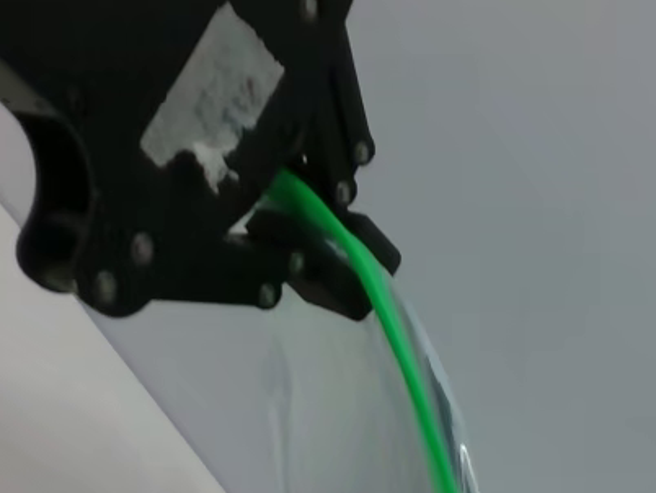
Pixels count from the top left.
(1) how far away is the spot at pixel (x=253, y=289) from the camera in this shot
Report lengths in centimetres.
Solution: 18.1
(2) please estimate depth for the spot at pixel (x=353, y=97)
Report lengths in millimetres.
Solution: 185
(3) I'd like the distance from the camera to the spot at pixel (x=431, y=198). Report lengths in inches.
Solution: 20.1
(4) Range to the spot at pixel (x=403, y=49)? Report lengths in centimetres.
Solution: 53.7
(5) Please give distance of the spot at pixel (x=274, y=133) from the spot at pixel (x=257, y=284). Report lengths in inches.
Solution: 1.1
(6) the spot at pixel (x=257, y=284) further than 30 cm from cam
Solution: Nope
